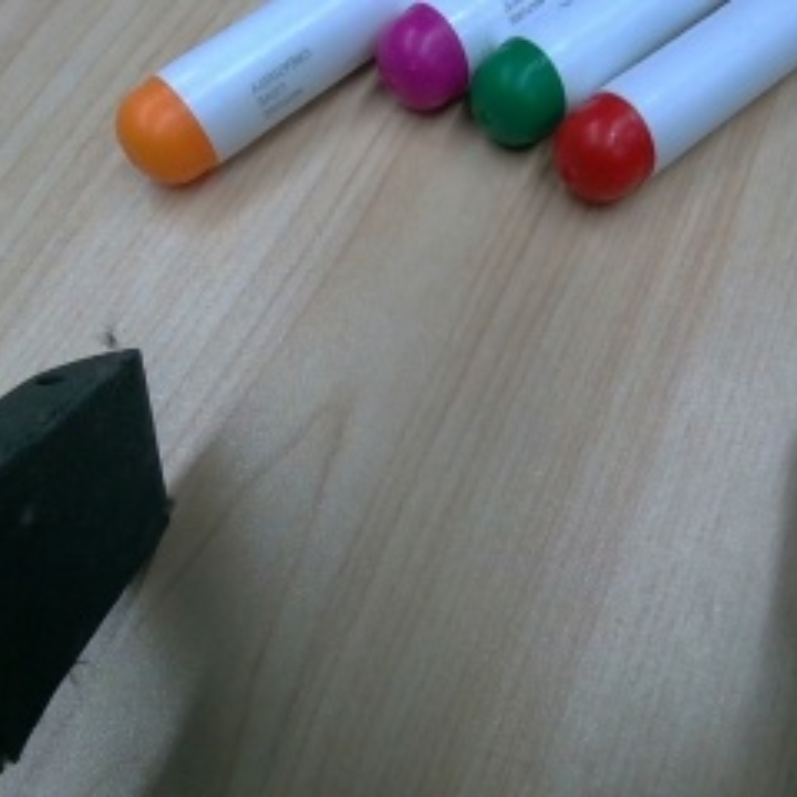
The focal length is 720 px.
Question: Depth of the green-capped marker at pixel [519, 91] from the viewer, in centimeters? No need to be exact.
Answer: 11 centimeters

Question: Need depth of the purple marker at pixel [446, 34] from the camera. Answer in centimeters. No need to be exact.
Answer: 11 centimeters

